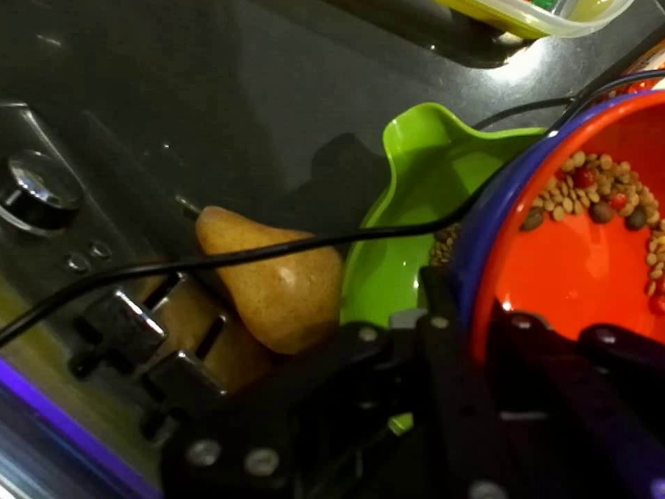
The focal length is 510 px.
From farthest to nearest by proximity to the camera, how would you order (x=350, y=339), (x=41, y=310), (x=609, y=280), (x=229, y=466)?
(x=609, y=280)
(x=41, y=310)
(x=350, y=339)
(x=229, y=466)

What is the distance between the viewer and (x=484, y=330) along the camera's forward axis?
0.439 feet

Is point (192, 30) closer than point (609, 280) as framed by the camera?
No

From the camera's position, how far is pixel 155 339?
0.21m

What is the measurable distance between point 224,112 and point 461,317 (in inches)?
9.05

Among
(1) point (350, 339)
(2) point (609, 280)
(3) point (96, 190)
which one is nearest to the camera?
(1) point (350, 339)

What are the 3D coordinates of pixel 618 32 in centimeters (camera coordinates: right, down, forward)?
(18.0, -13.7, 31.0)

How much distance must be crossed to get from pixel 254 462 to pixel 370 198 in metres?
0.25

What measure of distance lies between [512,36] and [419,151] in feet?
0.40

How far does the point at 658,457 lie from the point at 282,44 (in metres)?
0.29

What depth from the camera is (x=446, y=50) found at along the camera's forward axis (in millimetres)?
310

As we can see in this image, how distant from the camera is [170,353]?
0.23m

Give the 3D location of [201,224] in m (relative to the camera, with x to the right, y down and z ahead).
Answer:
(-0.075, -0.014, 0.299)

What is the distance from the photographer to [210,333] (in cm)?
27.5

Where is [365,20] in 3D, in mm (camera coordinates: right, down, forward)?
(20, -138, 306)

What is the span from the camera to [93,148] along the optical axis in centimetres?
31.8

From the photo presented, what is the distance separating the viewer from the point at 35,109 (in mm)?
313

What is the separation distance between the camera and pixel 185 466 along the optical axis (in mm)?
82

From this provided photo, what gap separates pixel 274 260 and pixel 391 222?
2.75 inches

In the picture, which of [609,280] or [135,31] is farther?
[135,31]

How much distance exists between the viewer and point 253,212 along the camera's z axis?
326 mm

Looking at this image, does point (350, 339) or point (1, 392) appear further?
point (1, 392)

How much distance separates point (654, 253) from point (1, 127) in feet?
0.97
